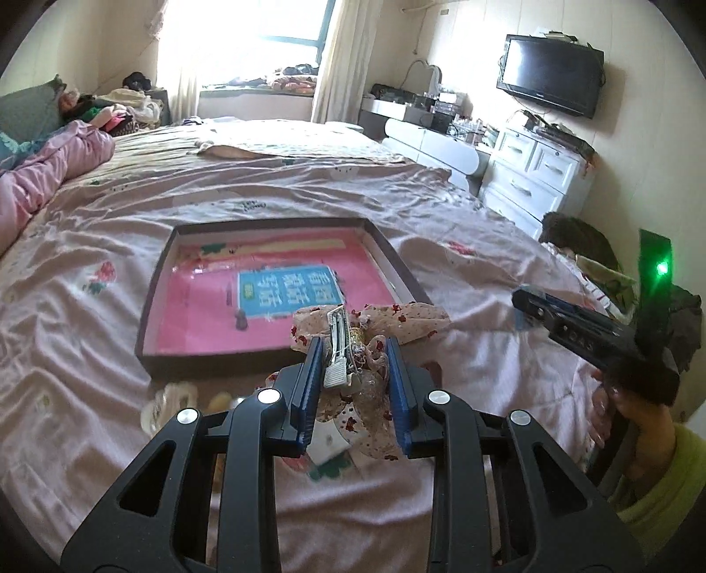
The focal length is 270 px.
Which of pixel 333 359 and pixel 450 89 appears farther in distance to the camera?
pixel 450 89

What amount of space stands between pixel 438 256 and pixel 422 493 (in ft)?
1.140

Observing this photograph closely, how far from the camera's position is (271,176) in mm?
596

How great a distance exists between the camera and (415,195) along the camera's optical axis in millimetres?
664

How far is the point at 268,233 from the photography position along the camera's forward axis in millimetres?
389

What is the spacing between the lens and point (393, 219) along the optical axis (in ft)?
1.671

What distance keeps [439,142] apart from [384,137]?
80.7cm

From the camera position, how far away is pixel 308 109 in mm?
2426

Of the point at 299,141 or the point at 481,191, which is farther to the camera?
the point at 481,191

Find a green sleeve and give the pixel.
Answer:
(675, 491)

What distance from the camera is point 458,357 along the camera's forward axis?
279mm

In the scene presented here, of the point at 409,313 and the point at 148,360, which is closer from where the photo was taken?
the point at 409,313

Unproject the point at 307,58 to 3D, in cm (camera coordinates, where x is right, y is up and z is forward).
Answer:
(-51.7, 259.8, 234.9)

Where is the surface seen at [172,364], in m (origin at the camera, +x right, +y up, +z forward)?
(-0.152, -0.071, 0.186)

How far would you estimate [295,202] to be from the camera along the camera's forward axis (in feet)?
1.689

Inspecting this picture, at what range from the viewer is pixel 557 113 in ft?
3.528

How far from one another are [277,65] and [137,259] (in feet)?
10.278

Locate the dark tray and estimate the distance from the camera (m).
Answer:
(152, 309), 0.227 m

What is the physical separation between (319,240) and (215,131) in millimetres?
1124

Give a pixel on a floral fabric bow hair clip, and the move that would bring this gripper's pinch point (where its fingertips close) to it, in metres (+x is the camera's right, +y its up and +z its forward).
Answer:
(374,322), offset (0.011, 0.014, 0.003)
